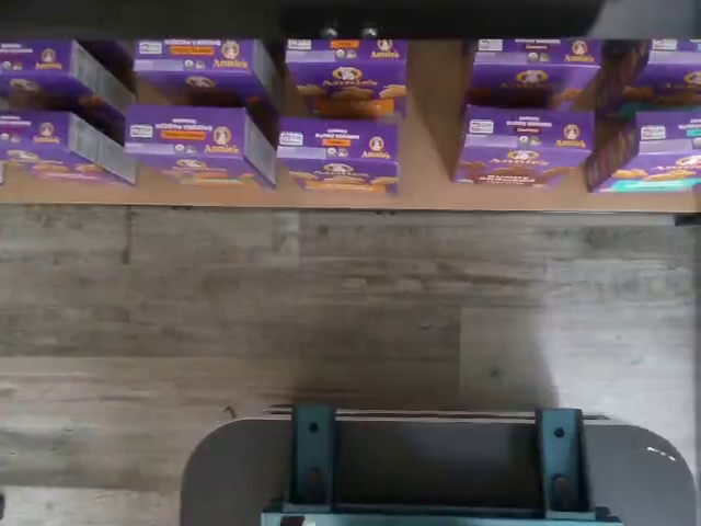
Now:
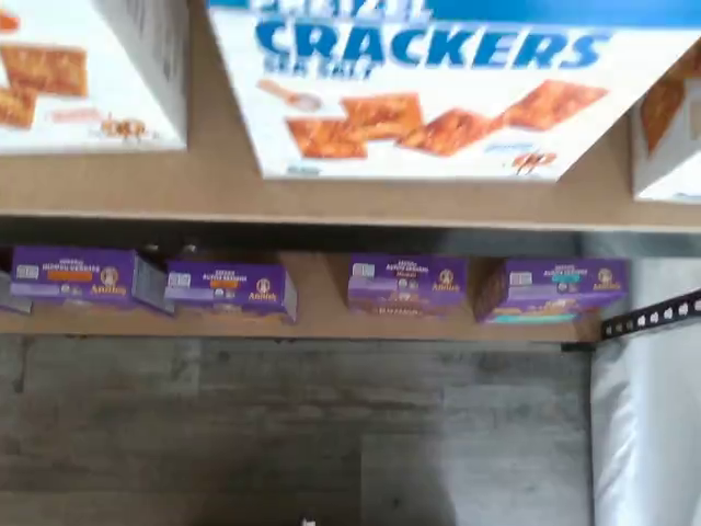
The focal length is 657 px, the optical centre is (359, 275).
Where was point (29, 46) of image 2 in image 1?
out of view
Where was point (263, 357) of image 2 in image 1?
[361, 231]
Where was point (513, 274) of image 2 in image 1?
[644, 128]
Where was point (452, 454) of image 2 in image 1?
[554, 327]
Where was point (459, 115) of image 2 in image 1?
out of view
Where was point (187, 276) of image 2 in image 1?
[299, 135]
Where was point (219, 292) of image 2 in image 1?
[332, 150]
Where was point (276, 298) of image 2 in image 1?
[390, 157]
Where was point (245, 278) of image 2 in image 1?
[358, 137]
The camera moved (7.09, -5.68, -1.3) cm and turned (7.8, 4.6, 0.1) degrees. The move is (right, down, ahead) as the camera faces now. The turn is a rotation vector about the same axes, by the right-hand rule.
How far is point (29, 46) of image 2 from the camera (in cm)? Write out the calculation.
In image 1: out of view, so can't triangulate
Estimated depth ≈ 22.0 cm
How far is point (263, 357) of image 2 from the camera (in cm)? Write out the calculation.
In image 1: (361, 231)
Lens distortion: small
With the camera's turn undone = (361, 231) rotated by (-7.8, -4.6, -0.1) degrees = (308, 321)
Shift in x = 308 - 263 = 45 px
Pixels from centre = 308 - 359 = -51 px
Depth = (focal length · move right - pixels from centre · move ahead) / shift = (657 · 7.09 - (-51) · (-1.3)) / 45 = (4658.13 - 66.3) / 45 = 4591.83 / 45 = 102.0 cm
